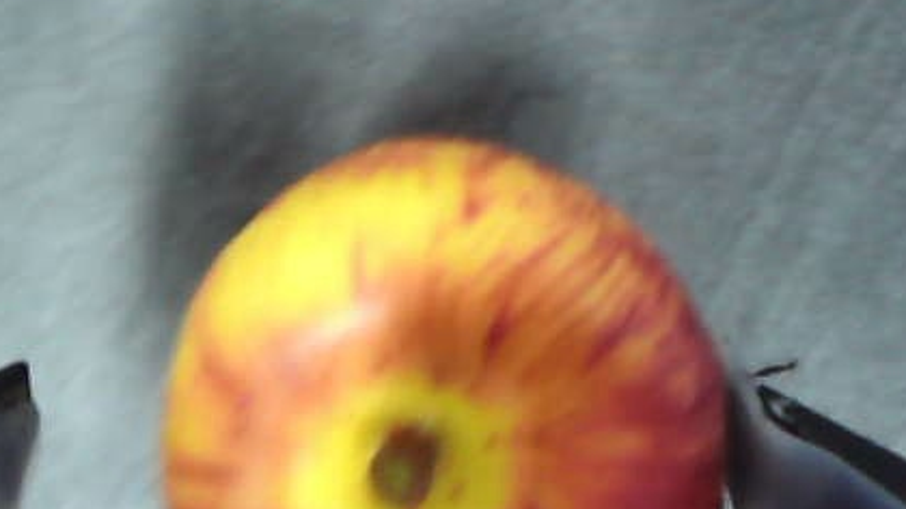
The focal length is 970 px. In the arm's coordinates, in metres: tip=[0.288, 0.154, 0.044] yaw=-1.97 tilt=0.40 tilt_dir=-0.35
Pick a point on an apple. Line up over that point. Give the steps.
Apple: at (443, 434)
Where the gripper would land: (383, 391)
Gap right in the image: about 0.007 m
Gap up in the image: about 0.000 m
Image right, in the arm's axes = (cos(yaw), sin(yaw)) = (cos(-1.97), sin(-1.97)) = (-0.389, -0.921)
Image up, in the arm's axes = (-sin(yaw), cos(yaw)) = (0.921, -0.389)
Move = gap right * image right + gap up * image up = 0.007 * (-0.389, -0.921) + 0.000 * (0.921, -0.389) = (-0.003, -0.006) m
New position = tip + move = (0.288, 0.154) + (-0.003, -0.006) = (0.285, 0.148) m
Length of the move = sqrt((-0.003)^2 + (-0.006)^2) = 0.007 m
Lined up before the move (within 0.02 m)? 0.007 < 0.02, so yes
